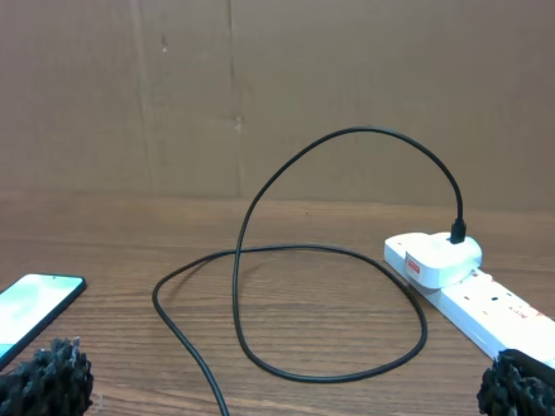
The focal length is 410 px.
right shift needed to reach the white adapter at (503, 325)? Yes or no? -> yes
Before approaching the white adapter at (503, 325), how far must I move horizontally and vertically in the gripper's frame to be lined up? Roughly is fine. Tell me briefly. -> You'd move 171 mm to the right and 150 mm down.
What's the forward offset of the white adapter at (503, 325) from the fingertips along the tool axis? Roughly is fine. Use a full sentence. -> Along where the gripper points, the separation between its tips and the white adapter at (503, 325) is 200 mm.
